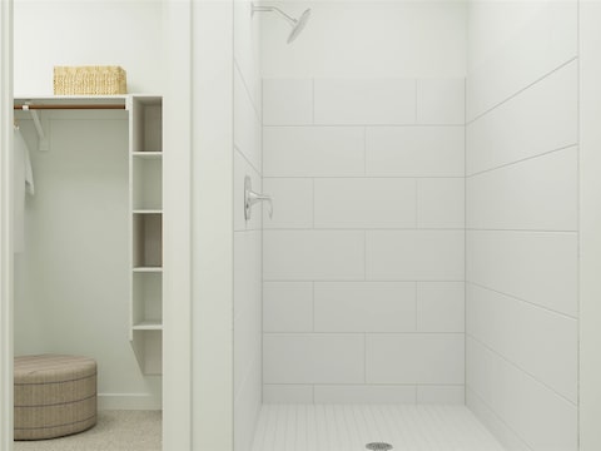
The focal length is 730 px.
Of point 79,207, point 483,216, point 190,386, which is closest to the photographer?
point 190,386

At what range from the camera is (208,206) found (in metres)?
2.08

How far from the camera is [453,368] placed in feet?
11.7

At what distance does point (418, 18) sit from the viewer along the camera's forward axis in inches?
141

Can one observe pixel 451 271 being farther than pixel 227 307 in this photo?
Yes

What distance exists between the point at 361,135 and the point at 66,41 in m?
1.74

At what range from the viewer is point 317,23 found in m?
3.58

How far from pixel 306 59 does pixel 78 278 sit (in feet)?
5.78

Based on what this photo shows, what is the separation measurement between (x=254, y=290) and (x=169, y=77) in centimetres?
125

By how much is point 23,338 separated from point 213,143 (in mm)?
2499

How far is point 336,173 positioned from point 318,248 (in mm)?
375

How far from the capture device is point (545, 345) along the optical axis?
2.41 metres

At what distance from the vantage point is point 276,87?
3549mm

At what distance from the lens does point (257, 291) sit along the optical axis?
3.28 metres

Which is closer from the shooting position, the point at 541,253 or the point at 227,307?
the point at 227,307

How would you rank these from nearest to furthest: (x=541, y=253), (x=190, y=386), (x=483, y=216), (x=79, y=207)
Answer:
1. (x=190, y=386)
2. (x=541, y=253)
3. (x=483, y=216)
4. (x=79, y=207)

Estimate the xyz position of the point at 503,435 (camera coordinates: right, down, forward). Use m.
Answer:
(0.81, 0.83, 2.91)

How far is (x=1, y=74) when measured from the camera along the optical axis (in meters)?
1.94

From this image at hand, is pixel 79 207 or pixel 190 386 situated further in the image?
pixel 79 207

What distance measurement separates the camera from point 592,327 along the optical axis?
2.10 m

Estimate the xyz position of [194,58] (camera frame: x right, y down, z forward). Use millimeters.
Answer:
(-305, -481, 2089)

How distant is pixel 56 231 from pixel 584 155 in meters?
2.91

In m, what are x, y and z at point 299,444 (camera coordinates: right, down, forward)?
(0.00, 0.87, 2.89)
